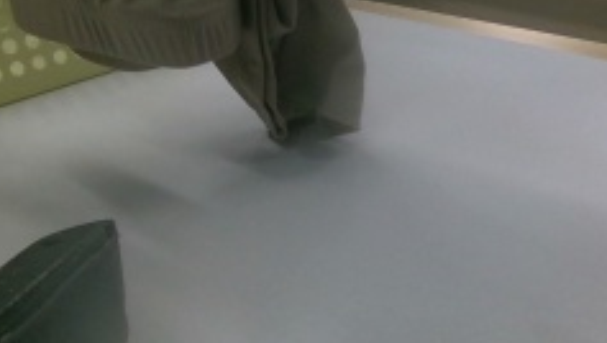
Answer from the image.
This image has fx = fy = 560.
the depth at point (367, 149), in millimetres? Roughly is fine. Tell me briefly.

312 millimetres.

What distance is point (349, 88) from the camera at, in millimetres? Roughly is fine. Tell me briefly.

Maybe 290 millimetres.

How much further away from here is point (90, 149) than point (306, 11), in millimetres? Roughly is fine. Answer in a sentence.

That's about 58 millimetres.

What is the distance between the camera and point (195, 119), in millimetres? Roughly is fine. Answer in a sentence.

I'd say 362 millimetres.

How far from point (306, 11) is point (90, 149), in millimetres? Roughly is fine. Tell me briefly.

About 153 millimetres, straight-line.

